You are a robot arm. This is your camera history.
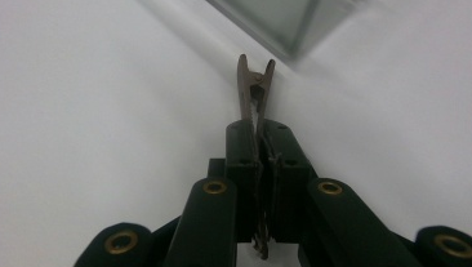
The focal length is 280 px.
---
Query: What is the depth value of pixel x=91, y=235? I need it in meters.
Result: 0.101 metres
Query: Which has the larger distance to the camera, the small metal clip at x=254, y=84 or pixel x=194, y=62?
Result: pixel x=194, y=62
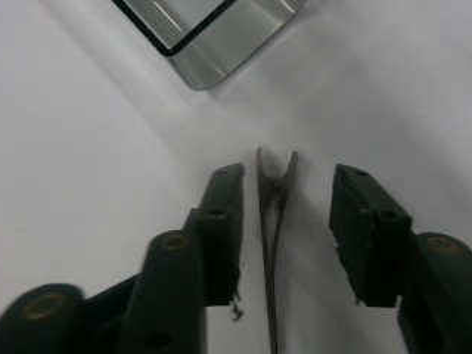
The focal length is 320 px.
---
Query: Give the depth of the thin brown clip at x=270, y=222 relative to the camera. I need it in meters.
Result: 0.126 metres
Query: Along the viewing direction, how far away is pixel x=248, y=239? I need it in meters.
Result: 0.127 metres
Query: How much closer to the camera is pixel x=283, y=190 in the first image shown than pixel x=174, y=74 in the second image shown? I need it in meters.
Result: 0.056 metres
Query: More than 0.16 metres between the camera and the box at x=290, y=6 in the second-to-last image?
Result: no
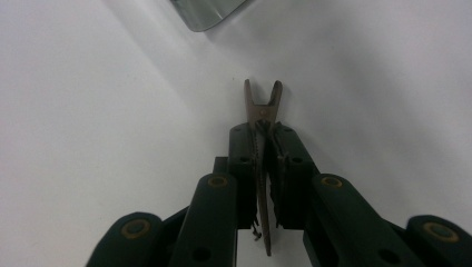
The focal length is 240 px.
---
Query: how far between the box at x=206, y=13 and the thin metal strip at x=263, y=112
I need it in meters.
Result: 0.050 metres
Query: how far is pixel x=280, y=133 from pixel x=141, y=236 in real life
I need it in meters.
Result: 0.056 metres
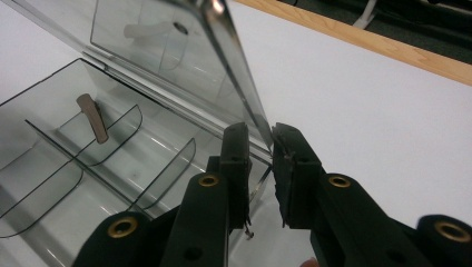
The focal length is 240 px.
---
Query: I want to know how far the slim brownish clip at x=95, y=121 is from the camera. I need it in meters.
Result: 0.188 metres
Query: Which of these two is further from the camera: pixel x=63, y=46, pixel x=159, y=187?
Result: pixel x=63, y=46
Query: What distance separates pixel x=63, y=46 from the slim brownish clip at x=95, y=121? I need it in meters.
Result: 0.161 metres
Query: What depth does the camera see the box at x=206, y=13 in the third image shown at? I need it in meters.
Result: 0.103 metres
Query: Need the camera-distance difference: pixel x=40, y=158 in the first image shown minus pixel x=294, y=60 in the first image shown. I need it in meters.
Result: -0.022 metres
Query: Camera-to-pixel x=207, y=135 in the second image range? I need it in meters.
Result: 0.129 metres
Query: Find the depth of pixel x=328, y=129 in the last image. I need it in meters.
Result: 0.217 metres
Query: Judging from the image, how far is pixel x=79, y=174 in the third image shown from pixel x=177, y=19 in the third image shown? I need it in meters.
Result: 0.085 metres
